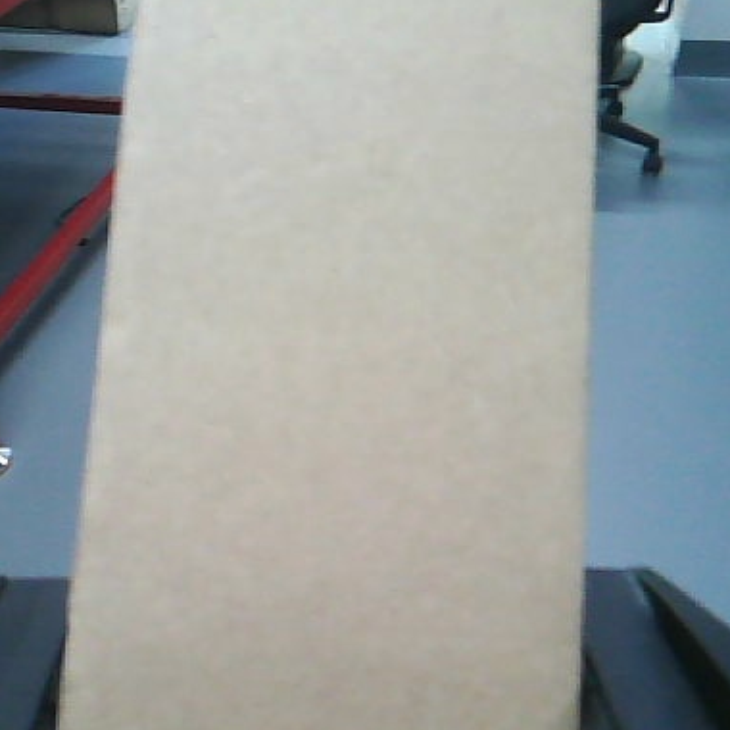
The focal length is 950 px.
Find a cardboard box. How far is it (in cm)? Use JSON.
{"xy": [335, 389], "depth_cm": 8.9}
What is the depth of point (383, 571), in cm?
8.6
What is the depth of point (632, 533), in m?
1.511
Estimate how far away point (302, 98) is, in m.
0.094
